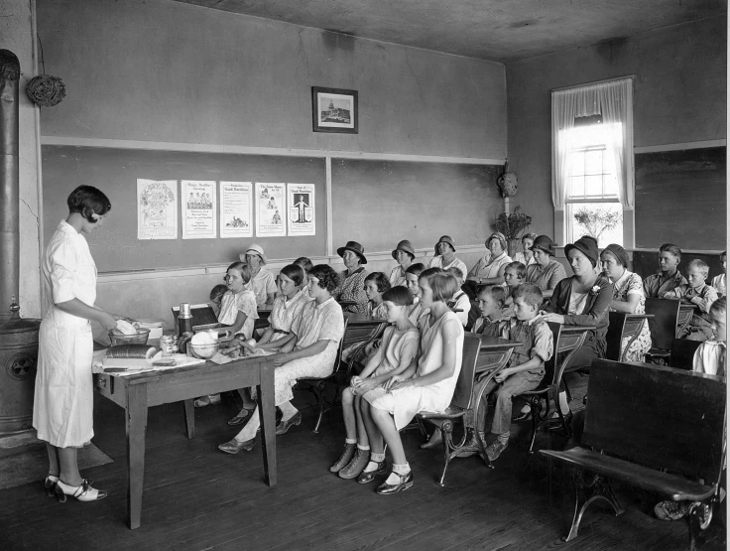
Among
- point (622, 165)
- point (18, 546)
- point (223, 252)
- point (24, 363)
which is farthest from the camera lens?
point (622, 165)

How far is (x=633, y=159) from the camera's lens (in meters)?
9.47

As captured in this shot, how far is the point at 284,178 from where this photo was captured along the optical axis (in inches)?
337

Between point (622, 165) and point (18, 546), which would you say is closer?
point (18, 546)

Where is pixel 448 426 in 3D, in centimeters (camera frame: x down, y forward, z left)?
(86, 386, -48)

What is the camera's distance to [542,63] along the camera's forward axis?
10516mm

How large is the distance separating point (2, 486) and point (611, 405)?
3.37 metres

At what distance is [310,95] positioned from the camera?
8797mm

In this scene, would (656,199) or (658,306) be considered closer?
(658,306)

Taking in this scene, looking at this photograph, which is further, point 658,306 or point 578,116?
point 578,116

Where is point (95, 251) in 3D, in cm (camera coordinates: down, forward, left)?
(-25, 712, 283)

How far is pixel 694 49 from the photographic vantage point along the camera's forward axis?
8.69 meters

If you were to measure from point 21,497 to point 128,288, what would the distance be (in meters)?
3.80

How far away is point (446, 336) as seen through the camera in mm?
3854

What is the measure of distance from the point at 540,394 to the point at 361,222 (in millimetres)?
5356

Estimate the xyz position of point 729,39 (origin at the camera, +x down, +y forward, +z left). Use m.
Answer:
(-0.55, 1.58, -0.85)

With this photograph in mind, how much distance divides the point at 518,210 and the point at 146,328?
26.9 feet

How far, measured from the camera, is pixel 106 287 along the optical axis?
7168 millimetres

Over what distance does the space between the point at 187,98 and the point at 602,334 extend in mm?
5234

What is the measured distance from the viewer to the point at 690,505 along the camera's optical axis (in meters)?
2.84

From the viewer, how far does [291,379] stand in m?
4.61

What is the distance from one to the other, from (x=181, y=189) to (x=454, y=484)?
16.9 ft

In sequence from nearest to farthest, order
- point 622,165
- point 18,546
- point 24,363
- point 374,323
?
1. point 18,546
2. point 24,363
3. point 374,323
4. point 622,165
